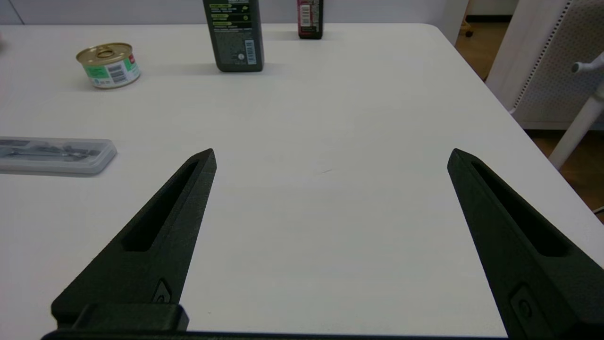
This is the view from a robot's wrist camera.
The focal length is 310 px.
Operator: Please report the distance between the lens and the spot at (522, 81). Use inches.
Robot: It's 49.1 inches away.
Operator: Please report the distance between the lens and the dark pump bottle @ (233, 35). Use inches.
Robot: It's 16.5 inches away.
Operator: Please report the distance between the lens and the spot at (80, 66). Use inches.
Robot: It's 19.5 inches away.
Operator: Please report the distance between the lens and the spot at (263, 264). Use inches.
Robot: It's 10.2 inches away.
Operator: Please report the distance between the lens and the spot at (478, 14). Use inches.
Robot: It's 102.2 inches away.
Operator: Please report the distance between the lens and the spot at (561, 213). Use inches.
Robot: It's 11.2 inches away.
